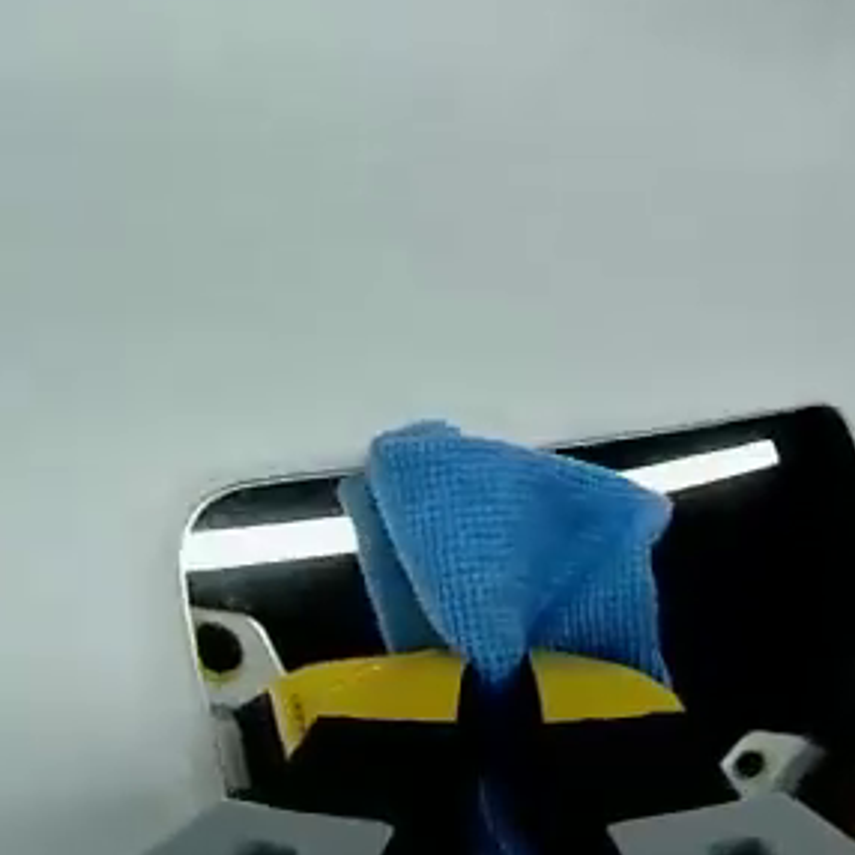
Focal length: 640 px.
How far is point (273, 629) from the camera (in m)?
0.122
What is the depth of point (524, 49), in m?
0.247
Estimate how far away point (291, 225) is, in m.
0.167
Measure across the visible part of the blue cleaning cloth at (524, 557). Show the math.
Real size: about 6.2 cm
Opposite edges: (359, 555), (649, 560)
Size in the image = sqrt((649 - 359)^2 + (560 - 555)^2) = 290 px
